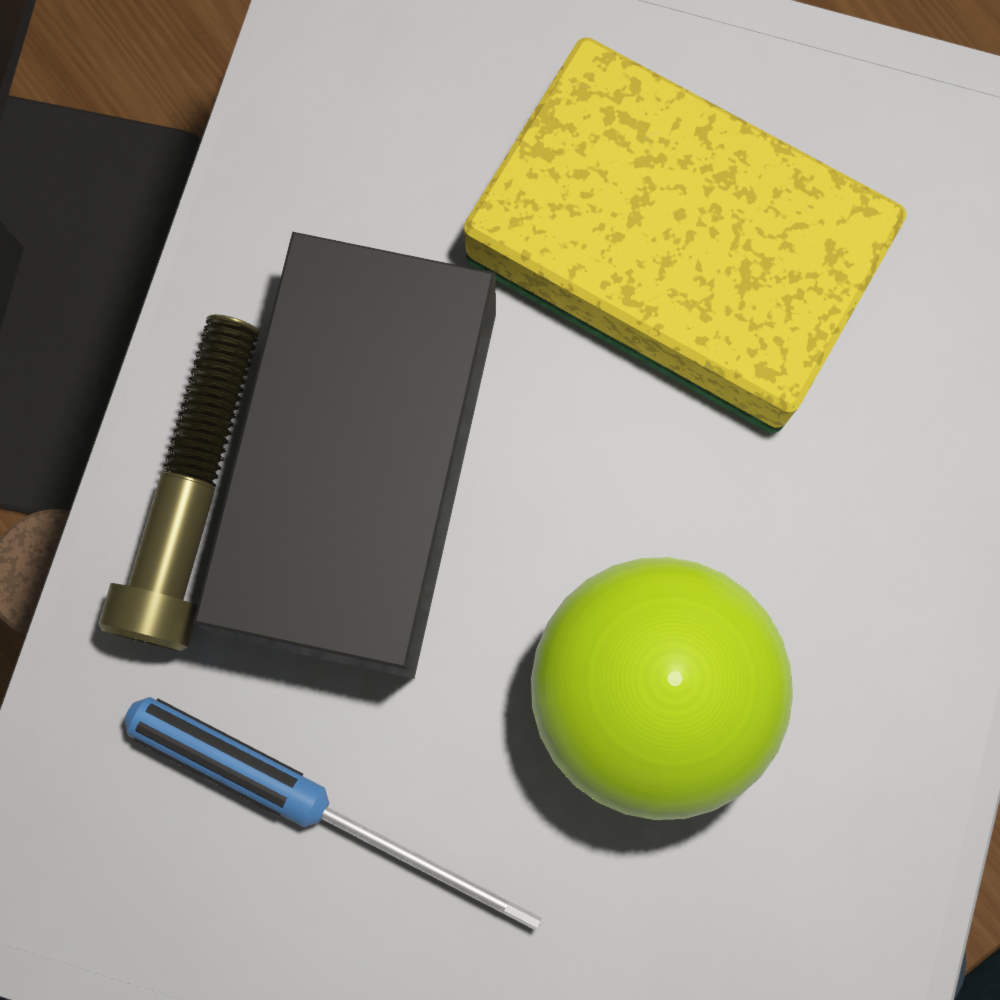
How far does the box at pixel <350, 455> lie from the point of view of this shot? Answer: ~391 millimeters
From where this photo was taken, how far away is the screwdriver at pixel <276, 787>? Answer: ~401 millimeters
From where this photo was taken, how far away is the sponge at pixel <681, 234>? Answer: ~412 millimeters
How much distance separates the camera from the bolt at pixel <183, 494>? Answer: ~408 millimeters
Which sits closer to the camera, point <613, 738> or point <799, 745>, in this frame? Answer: point <613, 738>
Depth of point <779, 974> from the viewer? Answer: ~403 millimeters
